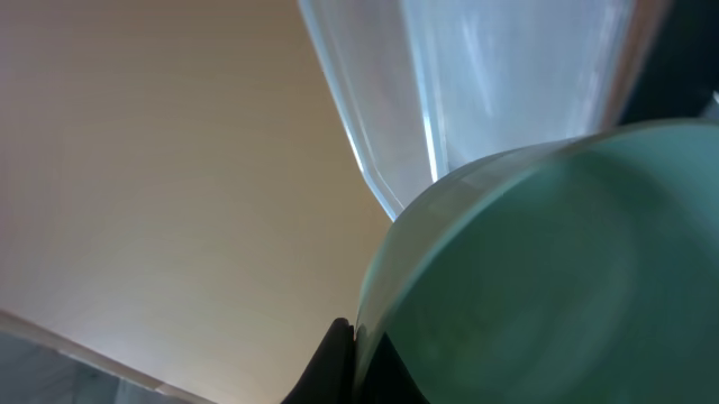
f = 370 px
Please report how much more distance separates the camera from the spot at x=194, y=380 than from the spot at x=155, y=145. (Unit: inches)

17.9in

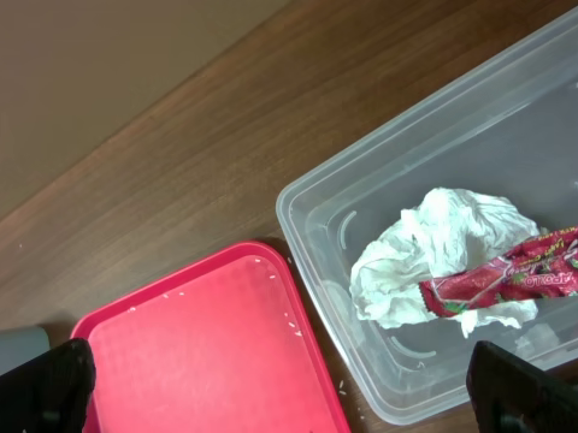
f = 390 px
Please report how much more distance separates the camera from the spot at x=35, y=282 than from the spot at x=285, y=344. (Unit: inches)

5.2in

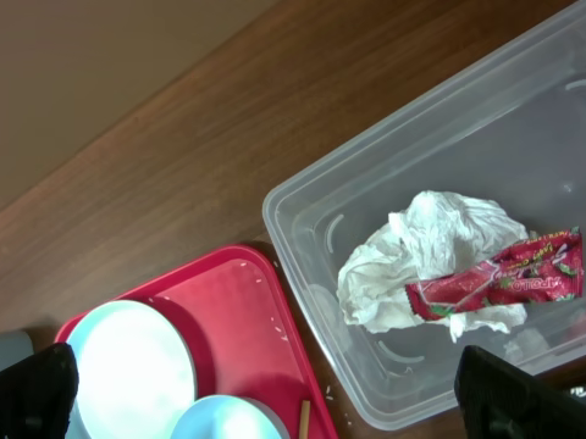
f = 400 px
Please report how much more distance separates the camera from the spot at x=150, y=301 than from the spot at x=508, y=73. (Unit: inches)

5.2in

